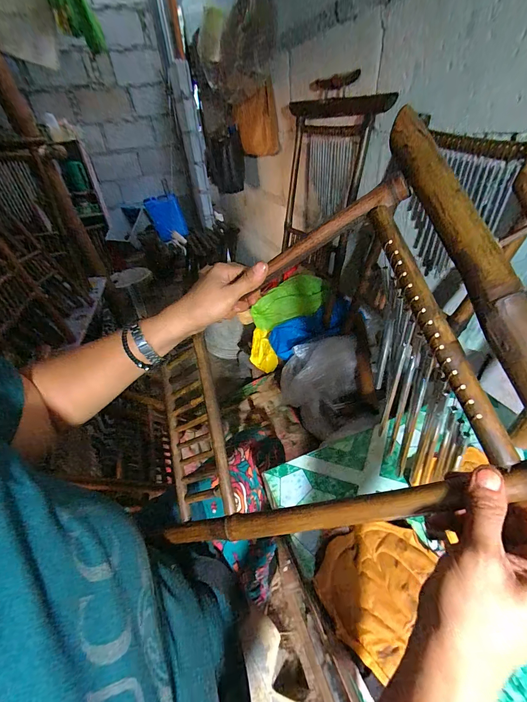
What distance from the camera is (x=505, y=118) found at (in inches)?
16.88

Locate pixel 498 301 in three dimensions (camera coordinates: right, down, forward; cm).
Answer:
(16.4, -3.4, 20.8)

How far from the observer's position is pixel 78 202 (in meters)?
2.249

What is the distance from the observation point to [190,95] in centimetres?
177.6

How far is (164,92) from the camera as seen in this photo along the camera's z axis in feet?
6.121

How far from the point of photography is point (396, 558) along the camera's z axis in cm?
33.3

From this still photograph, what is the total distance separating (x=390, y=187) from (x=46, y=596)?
38.2 cm

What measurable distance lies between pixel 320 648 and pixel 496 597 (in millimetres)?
698

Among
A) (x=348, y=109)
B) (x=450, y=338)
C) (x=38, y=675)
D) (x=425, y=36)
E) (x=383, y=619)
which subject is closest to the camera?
(x=38, y=675)

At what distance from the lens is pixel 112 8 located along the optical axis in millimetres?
1742

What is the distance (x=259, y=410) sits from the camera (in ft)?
3.661

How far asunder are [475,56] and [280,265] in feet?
1.515

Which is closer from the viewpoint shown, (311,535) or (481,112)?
(311,535)

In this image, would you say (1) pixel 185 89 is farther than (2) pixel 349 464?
Yes

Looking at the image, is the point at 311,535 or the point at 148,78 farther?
the point at 148,78

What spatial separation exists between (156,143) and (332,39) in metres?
2.087

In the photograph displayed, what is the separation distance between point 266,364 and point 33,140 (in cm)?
112.3

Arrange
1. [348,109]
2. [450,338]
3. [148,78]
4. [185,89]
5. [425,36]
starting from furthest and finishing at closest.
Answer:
[148,78] > [185,89] > [348,109] > [425,36] > [450,338]

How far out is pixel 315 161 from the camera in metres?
0.840

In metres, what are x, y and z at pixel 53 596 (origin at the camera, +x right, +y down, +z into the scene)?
(-0.122, 0.143, 0.173)

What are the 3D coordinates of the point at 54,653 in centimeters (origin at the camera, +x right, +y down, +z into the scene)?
(-11.0, 15.9, 15.7)

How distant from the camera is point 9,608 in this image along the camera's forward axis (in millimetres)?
153

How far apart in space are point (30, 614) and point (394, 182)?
1.275 feet
